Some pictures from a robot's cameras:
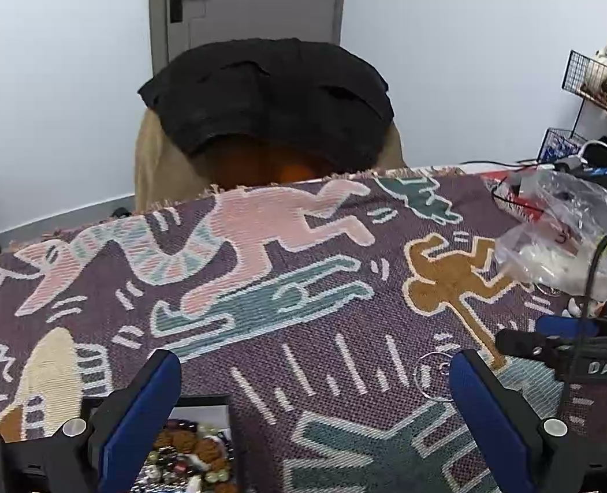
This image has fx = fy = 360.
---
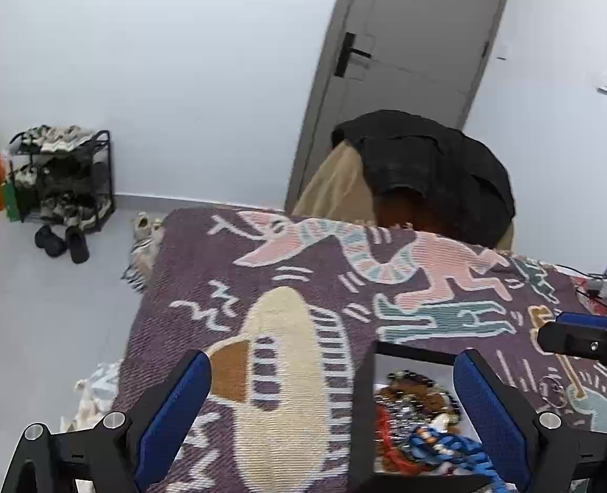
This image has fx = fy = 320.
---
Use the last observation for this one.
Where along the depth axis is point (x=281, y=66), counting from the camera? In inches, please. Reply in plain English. About 55.4 inches from the camera.
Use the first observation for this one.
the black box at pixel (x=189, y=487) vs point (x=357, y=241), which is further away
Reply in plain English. I'd go with point (x=357, y=241).
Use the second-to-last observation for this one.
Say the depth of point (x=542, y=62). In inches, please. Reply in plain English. Somewhere near 27.4 inches.
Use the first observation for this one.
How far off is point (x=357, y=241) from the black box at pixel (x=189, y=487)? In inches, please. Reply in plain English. Straight line: 12.5 inches.
